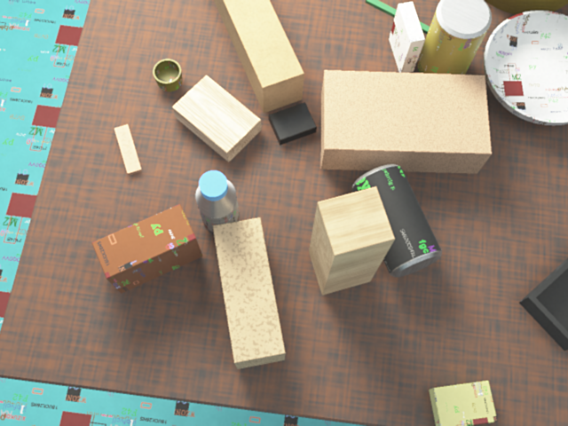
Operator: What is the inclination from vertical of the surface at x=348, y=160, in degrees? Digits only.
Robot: 0
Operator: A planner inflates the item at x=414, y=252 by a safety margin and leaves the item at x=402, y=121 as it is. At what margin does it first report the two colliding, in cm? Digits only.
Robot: 1.0
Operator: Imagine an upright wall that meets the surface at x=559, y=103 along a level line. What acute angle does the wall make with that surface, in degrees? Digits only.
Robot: 90
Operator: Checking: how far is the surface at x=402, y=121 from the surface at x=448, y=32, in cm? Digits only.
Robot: 11.6
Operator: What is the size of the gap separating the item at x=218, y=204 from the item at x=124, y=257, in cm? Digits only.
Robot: 1.7
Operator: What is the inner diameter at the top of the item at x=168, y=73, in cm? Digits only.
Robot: 3.3
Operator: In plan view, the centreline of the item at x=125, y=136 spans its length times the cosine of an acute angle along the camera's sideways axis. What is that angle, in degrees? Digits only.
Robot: 71
